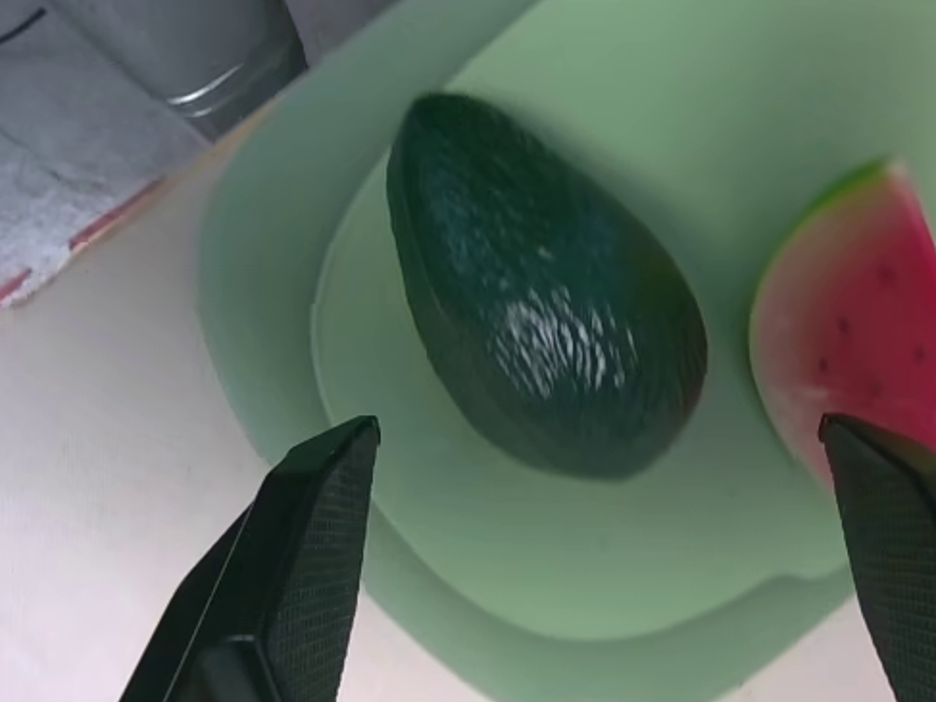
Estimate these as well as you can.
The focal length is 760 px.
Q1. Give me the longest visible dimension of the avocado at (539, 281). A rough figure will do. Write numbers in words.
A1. Nine centimetres.

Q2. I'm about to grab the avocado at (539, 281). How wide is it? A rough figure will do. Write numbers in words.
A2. Six centimetres.

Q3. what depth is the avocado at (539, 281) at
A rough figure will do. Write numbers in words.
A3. Fifteen centimetres.

